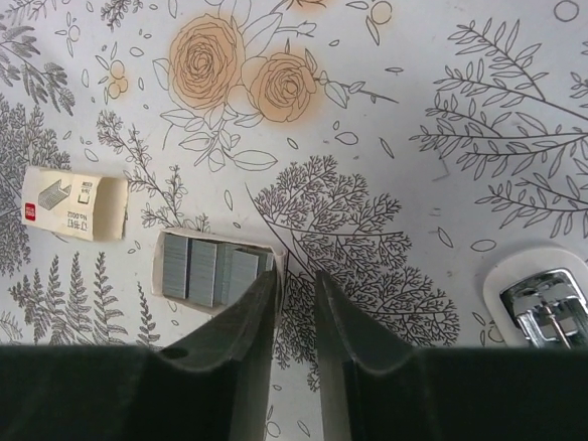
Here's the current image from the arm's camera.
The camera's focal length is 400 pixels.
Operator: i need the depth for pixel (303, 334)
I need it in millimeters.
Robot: about 158 millimeters
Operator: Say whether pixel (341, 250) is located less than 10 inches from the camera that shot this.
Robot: yes
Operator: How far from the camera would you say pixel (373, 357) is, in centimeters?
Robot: about 7.1 centimeters
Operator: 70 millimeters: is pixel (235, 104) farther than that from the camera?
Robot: yes
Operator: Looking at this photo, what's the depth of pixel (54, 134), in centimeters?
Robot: about 21.5 centimeters
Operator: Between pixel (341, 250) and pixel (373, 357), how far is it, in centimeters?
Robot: about 7.9 centimeters
